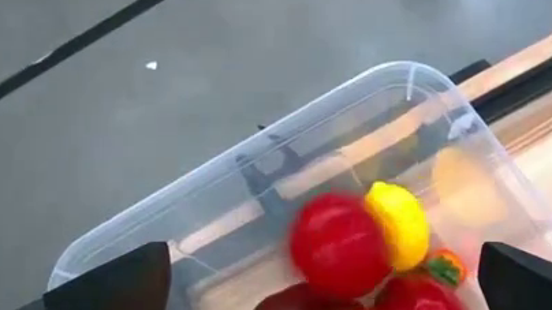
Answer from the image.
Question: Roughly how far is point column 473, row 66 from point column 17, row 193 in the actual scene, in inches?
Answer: They're about 62.3 in apart.

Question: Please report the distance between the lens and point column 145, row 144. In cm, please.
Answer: 152.5 cm.

